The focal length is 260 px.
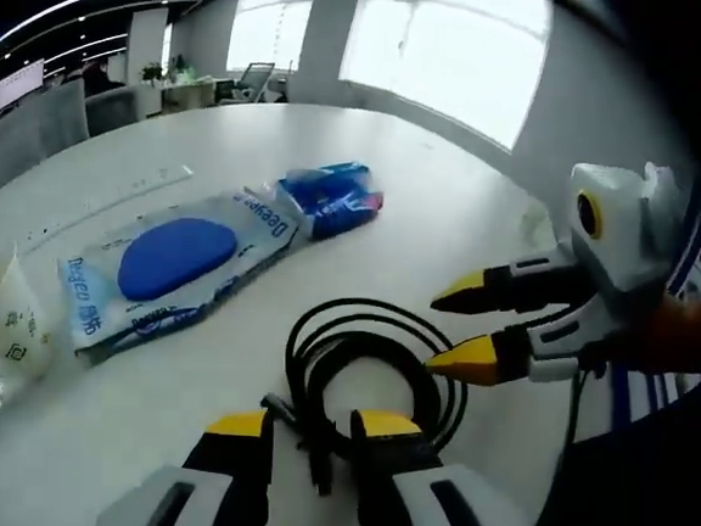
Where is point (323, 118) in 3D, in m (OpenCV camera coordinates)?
(-0.073, -0.451, 0.712)

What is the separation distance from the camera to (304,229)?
0.252 metres

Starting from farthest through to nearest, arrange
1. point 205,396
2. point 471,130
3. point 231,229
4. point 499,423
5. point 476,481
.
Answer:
point 471,130 → point 231,229 → point 499,423 → point 205,396 → point 476,481

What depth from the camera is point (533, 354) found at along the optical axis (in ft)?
0.351

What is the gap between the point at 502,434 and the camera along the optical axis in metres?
0.144

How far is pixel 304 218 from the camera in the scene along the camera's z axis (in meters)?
0.249

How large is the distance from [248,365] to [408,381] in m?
0.109

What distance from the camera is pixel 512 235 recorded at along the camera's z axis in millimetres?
419

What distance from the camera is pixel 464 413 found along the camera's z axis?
15.2 centimetres

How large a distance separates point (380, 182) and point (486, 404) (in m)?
0.342

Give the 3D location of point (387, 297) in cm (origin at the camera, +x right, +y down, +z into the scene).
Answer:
(3.2, 2.9, 21.9)

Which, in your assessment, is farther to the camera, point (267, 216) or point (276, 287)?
point (267, 216)

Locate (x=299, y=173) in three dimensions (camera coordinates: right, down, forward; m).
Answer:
(-0.053, -0.098, 0.266)

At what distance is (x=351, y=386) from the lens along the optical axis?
152mm

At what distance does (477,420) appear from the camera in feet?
0.493

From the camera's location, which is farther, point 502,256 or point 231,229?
point 502,256

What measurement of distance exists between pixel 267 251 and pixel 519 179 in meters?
2.128

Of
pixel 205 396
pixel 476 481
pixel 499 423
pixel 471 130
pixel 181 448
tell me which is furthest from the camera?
pixel 471 130

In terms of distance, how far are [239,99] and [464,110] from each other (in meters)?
2.102

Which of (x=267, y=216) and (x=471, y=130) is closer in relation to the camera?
(x=267, y=216)

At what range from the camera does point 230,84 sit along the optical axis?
216.6cm

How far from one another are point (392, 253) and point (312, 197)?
104 millimetres

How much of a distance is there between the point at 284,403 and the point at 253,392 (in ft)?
0.068
